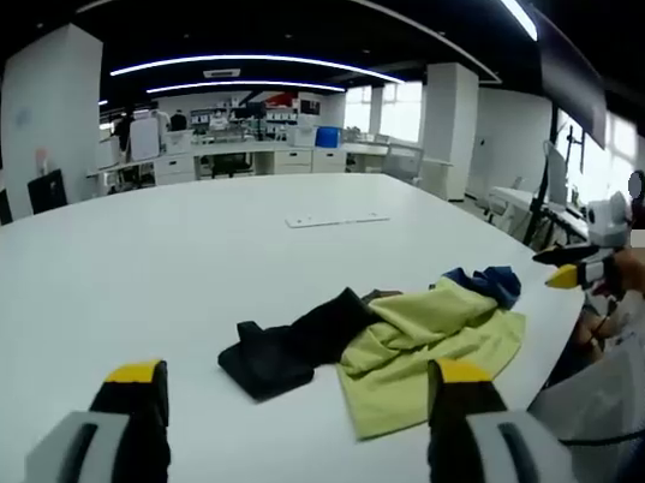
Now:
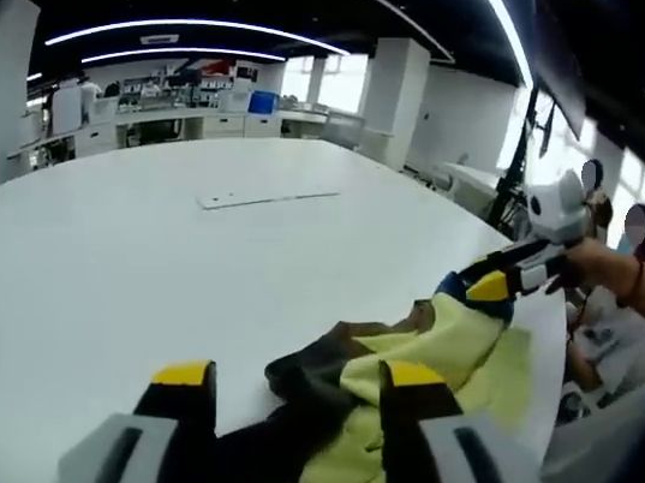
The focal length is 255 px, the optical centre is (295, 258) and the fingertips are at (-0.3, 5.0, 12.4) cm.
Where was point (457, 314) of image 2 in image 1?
[449, 285]
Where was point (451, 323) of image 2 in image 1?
[441, 289]
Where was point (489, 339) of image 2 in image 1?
[478, 307]
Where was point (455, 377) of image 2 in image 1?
[445, 324]
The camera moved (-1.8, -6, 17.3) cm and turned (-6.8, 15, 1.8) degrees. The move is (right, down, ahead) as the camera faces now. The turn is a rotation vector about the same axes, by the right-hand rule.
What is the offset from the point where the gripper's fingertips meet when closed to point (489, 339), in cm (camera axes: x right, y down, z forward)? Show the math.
Same point in image 1: (478, 307)
Lens distortion: large, but it has little effect on this depth
With the camera's turn undone = (478, 307) rotated by (6.8, -15, -1.8) degrees = (390, 268)
Parallax in x = 390 − 489 = -99 px
Pixels from centre = 390 − 295 = 95 px
Depth = (focal length × move right − pixels from centre × move ahead) / parallax = (255 × (-1.8) − 95 × 17.3) / (-99) = (-459 − 1643.5) / (-99) = -2102.5 / (-99) = 21.2 cm
Right of the camera ≈ 21.7 cm
Down from the camera ≈ 9.0 cm
From the fingertips = (right, down, depth) − fingertips = (21.7, 9.0, 21.2) − (-0.3, 5.0, 12.4) = (22.0, 4.0, 8.8) cm
If I closed now, would that point be between the fingertips? no
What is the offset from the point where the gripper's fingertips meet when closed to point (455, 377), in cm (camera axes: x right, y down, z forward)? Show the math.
Same point in image 1: (445, 324)
Lens distortion: too large to triangulate
Estimated depth ≈ 17.7 cm
Right of the camera ≈ 14.5 cm
Down from the camera ≈ 10.7 cm
From the fingertips = (right, down, depth) − fingertips = (14.5, 10.7, 17.7) − (-0.3, 5.0, 12.4) = (14.8, 5.7, 5.3) cm
If I closed now, would that point be between the fingertips? no
